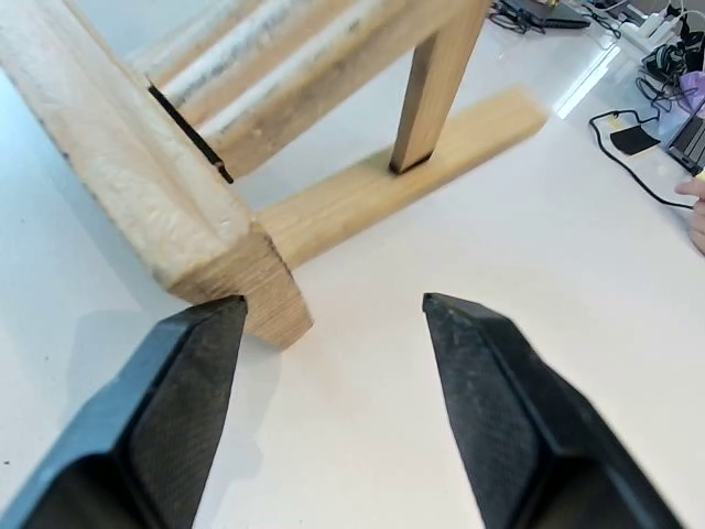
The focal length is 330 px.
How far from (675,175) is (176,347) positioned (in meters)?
0.734

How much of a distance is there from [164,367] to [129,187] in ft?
0.197

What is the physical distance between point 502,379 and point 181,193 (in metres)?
0.094

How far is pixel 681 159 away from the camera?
21.55 inches

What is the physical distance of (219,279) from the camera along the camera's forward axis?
0.098 metres

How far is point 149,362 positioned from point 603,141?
64.9cm

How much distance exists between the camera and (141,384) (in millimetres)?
58

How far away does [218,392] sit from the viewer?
82 millimetres

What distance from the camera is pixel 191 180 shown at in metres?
0.098

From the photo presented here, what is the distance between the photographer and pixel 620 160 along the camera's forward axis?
0.483m

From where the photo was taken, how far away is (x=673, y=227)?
0.427m

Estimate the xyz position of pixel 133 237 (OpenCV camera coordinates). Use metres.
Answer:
(-0.056, -0.012, 0.089)

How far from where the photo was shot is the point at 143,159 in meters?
0.098

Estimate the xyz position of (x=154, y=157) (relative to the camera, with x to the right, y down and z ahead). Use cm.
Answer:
(-5.7, -3.8, 10.0)

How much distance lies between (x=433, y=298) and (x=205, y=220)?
0.225 feet

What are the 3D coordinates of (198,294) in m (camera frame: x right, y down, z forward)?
(-0.042, 0.003, 0.097)

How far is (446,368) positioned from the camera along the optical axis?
0.088m
